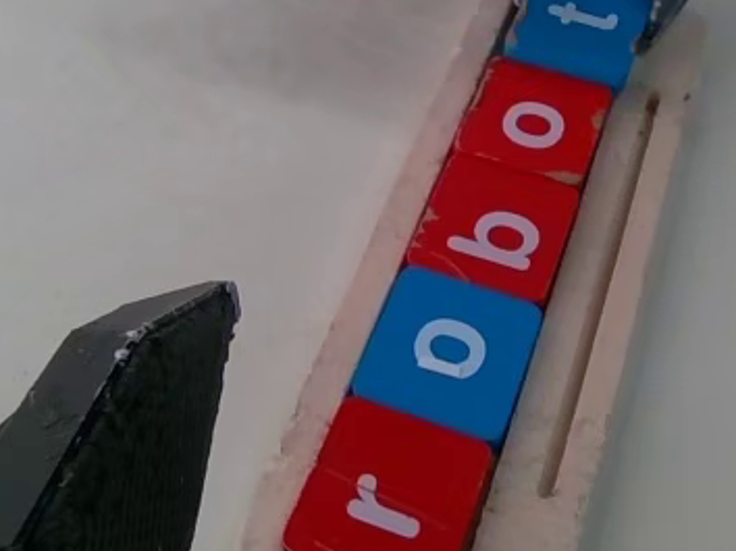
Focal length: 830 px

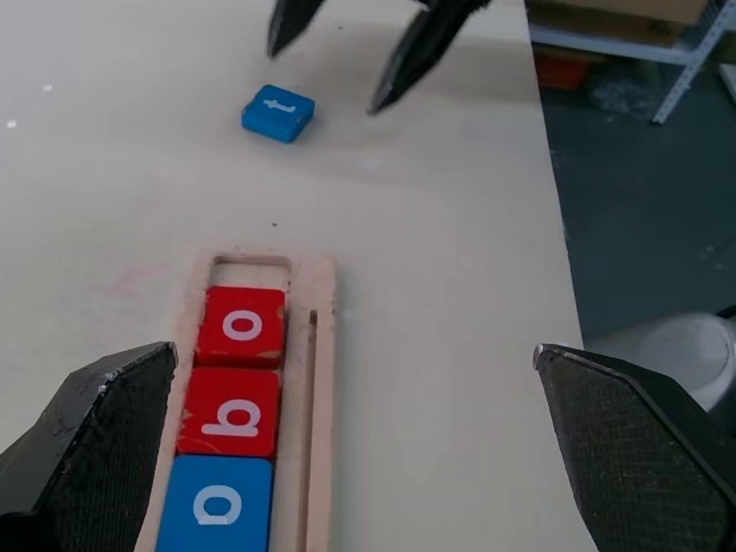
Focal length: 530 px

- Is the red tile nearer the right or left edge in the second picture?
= left
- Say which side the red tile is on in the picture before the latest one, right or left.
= right
